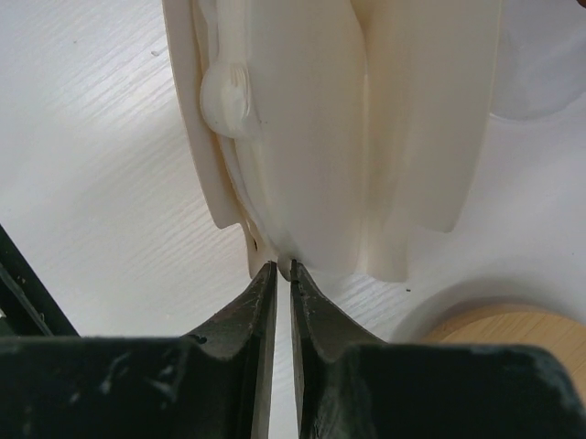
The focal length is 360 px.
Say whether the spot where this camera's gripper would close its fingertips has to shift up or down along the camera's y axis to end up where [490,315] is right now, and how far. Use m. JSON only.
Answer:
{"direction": "down", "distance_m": 0.024}

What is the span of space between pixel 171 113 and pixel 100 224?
7.3 centimetres

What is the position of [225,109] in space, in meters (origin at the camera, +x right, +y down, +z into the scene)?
(-0.017, -0.029, 0.092)

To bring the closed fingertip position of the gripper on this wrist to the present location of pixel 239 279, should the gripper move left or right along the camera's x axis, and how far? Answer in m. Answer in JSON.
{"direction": "left", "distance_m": 0.026}

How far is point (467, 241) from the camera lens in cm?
18.8

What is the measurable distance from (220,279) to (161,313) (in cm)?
4.0

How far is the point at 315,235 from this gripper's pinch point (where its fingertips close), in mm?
20

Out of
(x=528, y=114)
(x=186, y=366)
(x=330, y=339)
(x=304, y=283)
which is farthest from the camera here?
(x=528, y=114)

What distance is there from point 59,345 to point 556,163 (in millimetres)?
220

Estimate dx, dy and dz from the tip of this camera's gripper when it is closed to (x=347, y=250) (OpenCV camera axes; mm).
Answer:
(31, -6, 32)

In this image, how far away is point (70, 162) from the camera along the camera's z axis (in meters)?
0.19

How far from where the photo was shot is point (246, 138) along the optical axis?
10.2 centimetres

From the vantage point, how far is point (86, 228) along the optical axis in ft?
0.65

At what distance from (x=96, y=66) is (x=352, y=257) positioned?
0.17m

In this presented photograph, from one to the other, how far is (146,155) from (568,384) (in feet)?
0.65

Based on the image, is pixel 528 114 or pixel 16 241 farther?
pixel 16 241

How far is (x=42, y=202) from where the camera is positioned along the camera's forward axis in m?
0.20

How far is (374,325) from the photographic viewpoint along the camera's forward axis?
195mm

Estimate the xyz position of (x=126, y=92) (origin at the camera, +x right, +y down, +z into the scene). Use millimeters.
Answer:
(-88, -69, 188)

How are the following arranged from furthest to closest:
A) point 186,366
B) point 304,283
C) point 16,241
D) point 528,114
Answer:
point 16,241 > point 528,114 > point 304,283 > point 186,366

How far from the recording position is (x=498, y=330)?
0.17 m

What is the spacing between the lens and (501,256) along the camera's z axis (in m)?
0.19

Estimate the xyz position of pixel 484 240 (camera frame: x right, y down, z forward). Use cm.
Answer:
(10.1, 0.9, 18.7)

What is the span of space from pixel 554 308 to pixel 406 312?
0.256ft

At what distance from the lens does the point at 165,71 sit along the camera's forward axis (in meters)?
0.19

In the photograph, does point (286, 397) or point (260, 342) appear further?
point (286, 397)

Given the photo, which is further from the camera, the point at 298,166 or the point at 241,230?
the point at 241,230
